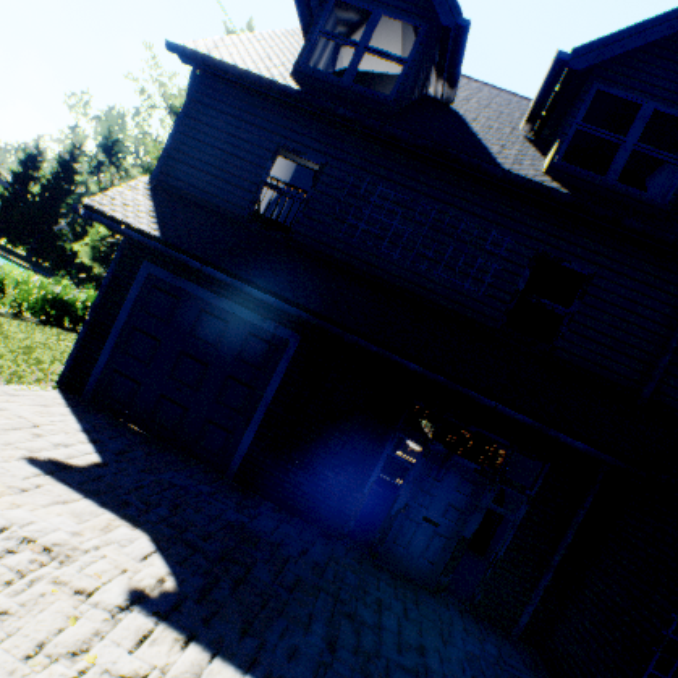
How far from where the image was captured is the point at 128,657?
377cm

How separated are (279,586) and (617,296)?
7.10 m

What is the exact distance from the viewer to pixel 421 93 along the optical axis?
38.7 feet

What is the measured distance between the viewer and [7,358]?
9854mm

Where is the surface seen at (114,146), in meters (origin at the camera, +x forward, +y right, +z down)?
(72.50, -31.76, -26.64)

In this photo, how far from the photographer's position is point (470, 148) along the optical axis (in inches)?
382

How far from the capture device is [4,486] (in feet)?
17.1

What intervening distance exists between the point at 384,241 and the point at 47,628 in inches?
304

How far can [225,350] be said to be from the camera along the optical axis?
969cm

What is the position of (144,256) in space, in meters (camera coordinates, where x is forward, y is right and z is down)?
(10.01, -3.84, -1.58)

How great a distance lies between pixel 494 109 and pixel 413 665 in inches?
461

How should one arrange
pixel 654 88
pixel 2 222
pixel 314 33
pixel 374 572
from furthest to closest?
1. pixel 2 222
2. pixel 314 33
3. pixel 654 88
4. pixel 374 572

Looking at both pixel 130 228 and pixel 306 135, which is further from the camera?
pixel 306 135

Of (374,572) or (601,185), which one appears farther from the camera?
(601,185)

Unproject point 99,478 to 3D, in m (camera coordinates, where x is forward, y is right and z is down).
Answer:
(6.61, -3.26, 1.90)

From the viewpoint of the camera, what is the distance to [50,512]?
5168 millimetres

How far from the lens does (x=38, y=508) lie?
5105 mm

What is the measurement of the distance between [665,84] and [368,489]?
8.46 metres

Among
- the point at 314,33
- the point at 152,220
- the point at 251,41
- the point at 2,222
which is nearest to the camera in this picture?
the point at 152,220

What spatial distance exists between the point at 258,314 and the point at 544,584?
266 inches

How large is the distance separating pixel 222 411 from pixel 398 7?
26.7 feet

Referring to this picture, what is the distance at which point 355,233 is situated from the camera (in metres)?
9.64

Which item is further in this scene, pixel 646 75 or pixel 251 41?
pixel 251 41
